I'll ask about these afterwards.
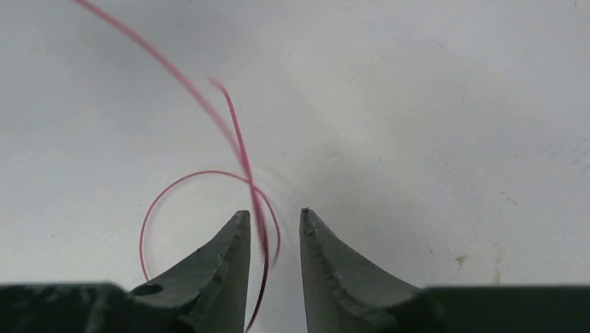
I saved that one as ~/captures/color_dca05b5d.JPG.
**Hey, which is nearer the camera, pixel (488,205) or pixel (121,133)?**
pixel (488,205)

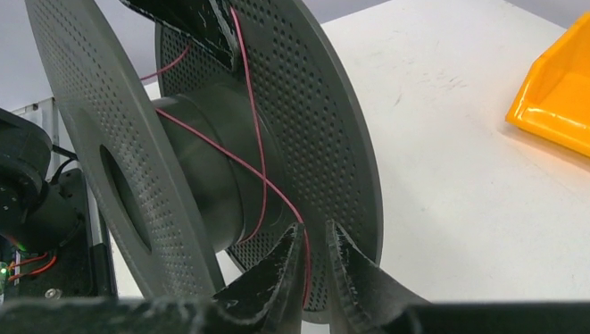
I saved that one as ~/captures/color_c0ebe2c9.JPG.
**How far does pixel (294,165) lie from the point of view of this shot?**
17.2 cm

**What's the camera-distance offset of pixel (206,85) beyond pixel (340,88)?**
7.0 cm

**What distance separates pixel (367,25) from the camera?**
66.4 cm

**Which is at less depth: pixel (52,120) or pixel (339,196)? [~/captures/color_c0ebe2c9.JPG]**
pixel (339,196)

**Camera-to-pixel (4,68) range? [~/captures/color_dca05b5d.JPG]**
24.9 cm

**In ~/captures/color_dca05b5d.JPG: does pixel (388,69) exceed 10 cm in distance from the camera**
yep

